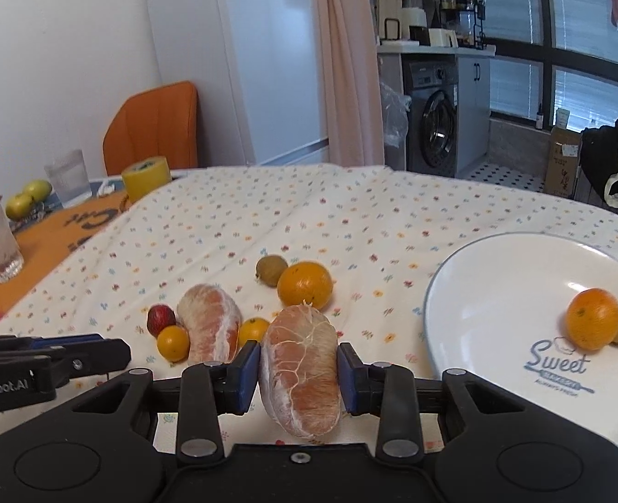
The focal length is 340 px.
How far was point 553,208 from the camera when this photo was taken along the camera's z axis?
0.353 metres

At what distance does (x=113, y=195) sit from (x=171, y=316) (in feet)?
1.436

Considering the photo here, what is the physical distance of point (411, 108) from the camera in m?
1.473

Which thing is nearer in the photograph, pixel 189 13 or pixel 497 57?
pixel 189 13

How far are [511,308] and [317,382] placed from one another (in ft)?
0.586

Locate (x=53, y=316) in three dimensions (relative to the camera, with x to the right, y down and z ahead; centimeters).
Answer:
(-26.3, 6.3, 27.8)

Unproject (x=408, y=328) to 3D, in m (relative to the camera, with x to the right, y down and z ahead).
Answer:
(0.069, 0.052, 0.227)

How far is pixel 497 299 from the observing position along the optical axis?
0.734 ft

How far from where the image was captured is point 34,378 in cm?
10.3

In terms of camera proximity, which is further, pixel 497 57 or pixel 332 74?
pixel 497 57

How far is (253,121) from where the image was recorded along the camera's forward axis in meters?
0.961

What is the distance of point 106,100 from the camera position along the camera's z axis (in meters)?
1.062

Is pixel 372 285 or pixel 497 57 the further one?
pixel 497 57

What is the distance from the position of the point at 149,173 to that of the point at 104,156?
33.52 inches

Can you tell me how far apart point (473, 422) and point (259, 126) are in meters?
1.025

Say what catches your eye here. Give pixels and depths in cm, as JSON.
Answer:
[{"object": "tabletop", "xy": [337, 221], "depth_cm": 36.9}, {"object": "brownish round fruit", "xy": [271, 270], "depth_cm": 27.9}, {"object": "peeled pomelo segment", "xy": [301, 370], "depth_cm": 11.8}, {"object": "orange", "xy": [592, 324], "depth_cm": 16.2}, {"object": "white plate", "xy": [498, 294], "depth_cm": 22.5}]

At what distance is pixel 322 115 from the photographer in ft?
3.785

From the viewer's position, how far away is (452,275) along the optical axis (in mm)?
220
